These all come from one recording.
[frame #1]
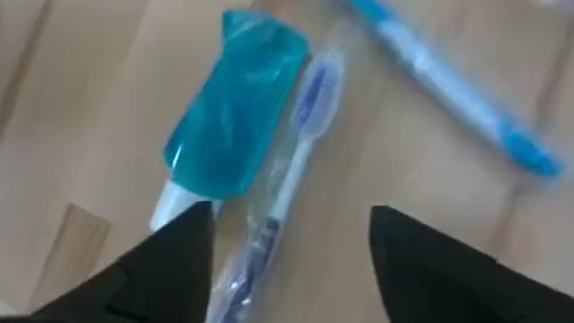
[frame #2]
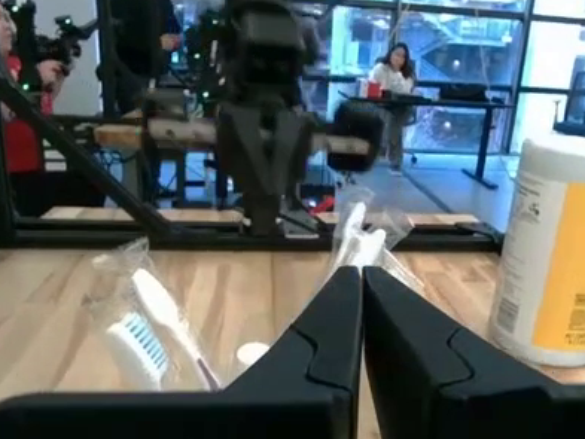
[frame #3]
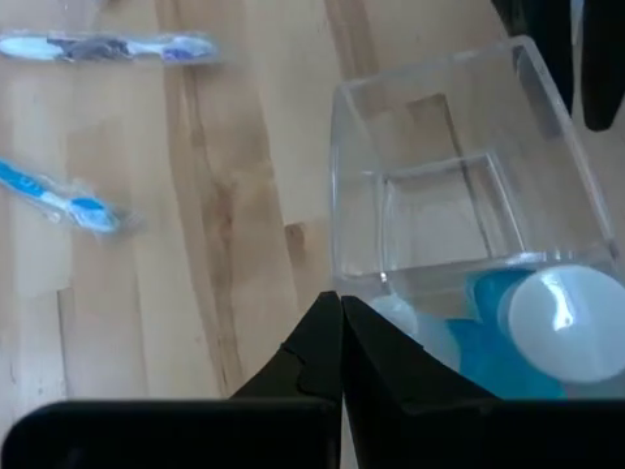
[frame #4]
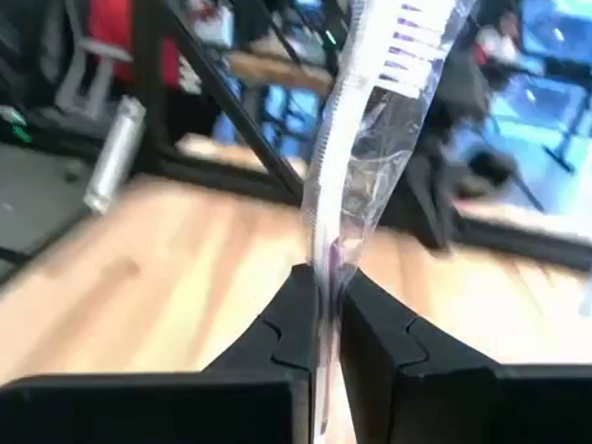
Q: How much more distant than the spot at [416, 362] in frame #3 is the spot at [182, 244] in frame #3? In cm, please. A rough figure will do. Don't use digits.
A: fifteen centimetres
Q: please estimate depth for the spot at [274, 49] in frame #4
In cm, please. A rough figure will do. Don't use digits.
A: one hundred sixty-four centimetres
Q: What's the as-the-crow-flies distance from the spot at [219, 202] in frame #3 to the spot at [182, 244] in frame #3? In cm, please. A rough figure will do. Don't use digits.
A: three centimetres
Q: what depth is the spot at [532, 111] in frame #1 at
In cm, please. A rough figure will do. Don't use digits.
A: seventeen centimetres
